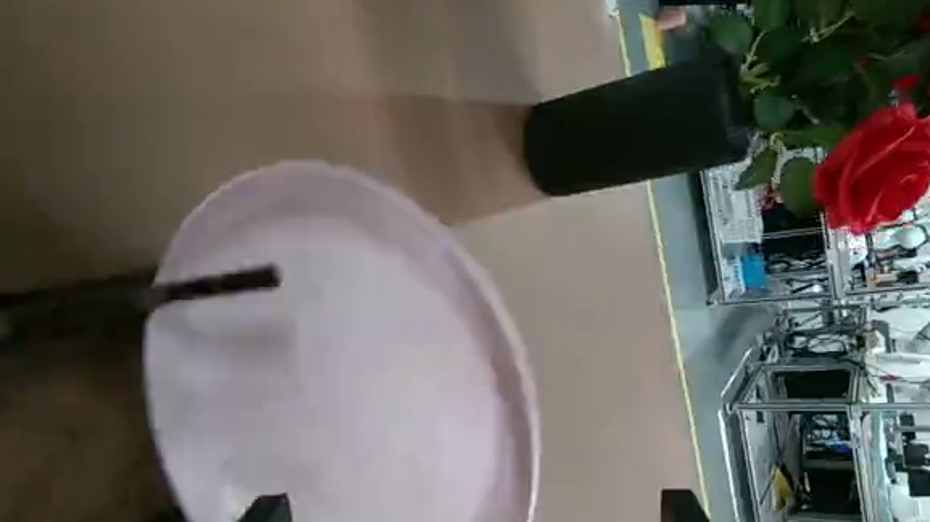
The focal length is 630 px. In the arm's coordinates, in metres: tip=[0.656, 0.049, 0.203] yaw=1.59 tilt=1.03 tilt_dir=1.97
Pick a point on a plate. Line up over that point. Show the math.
Plate: at (363, 390)
Going straight down, the gripper lands at: (110, 460)
Gap right in the picture: about 0.042 m
Gap up in the picture: about 0.028 m
Picture right, in the arm's axes = (cos(yaw), sin(yaw)) = (cos(1.59), sin(1.59)) = (-0.019, 1.000)
Picture up, in the arm's axes = (-sin(yaw), cos(yaw)) = (-1.000, -0.019)
Move = gap right * picture right + gap up * picture up = 0.042 * (-0.019, 1.000) + 0.028 * (-1.000, -0.019) = (-0.029, 0.041) m
New position = tip + move = (0.656, 0.049) + (-0.029, 0.041) = (0.627, 0.090) m
Distance to move = sqrt((-0.029)^2 + 0.041^2) = 0.050 m
Lined up already (within 0.02 m)? 0.050 >= 0.02, so no
